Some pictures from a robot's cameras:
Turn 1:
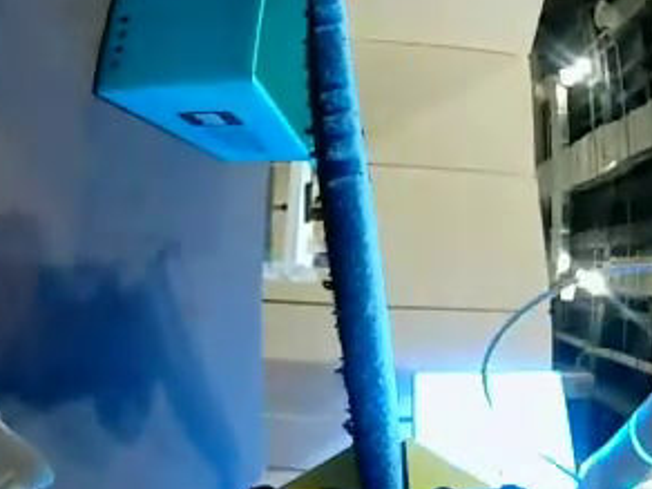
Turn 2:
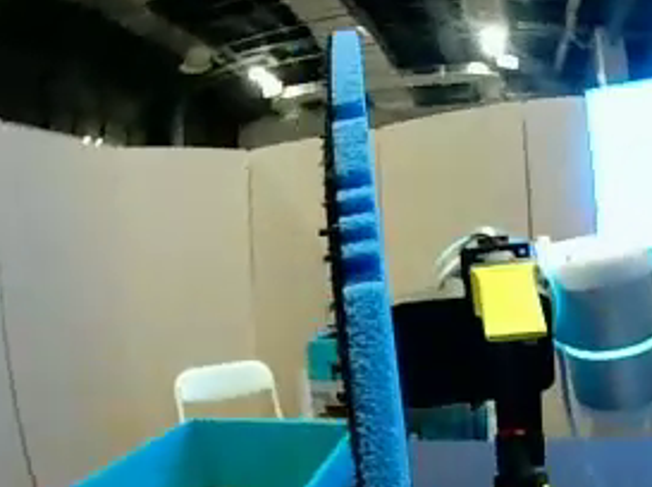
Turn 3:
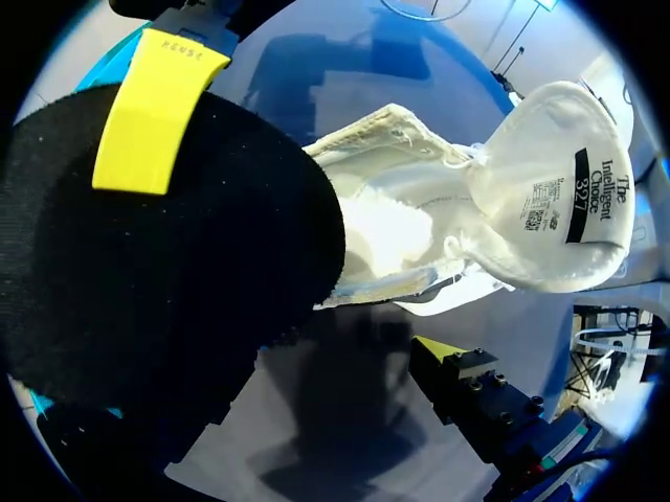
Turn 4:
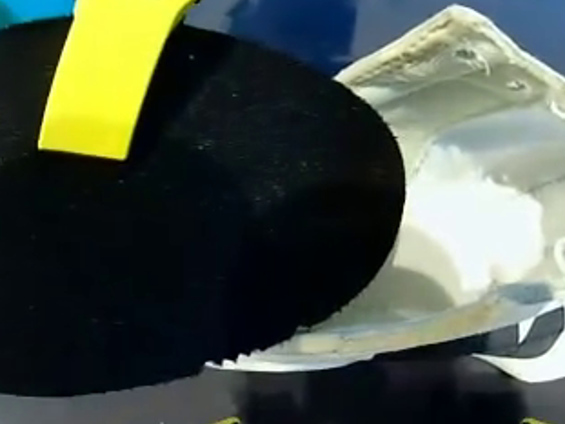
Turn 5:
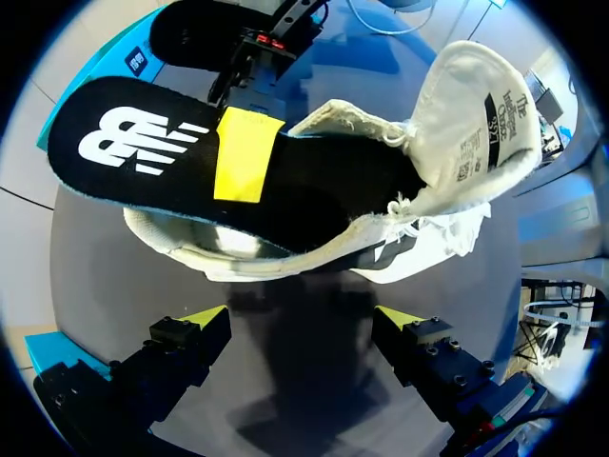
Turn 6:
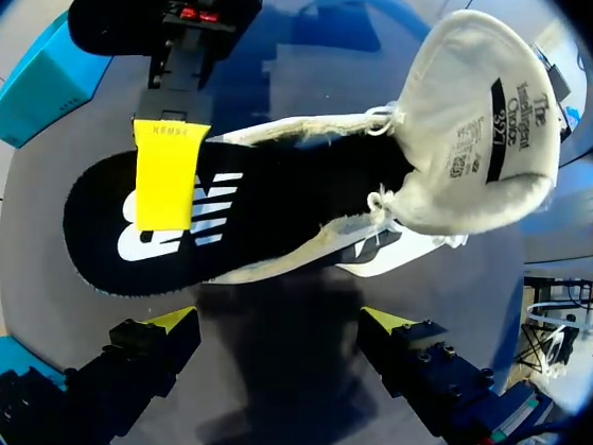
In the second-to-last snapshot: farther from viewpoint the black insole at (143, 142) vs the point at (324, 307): the point at (324, 307)
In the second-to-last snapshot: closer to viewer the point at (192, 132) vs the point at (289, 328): the point at (192, 132)
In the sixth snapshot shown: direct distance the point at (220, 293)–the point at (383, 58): 0.349 m
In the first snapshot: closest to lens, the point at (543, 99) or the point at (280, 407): the point at (280, 407)
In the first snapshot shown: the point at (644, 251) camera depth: 4.752 m
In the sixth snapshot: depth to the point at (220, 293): 0.169 m
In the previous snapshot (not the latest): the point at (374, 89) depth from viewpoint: 0.217 m
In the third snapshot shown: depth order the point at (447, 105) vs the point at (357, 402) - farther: the point at (447, 105)
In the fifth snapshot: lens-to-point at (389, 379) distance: 0.160 m
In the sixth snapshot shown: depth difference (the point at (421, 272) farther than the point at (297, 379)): 0.026 m
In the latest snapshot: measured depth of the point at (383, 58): 0.236 m
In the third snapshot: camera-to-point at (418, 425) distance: 0.157 m
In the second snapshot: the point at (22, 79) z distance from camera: 4.209 m
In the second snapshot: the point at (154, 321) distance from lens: 2.516 m
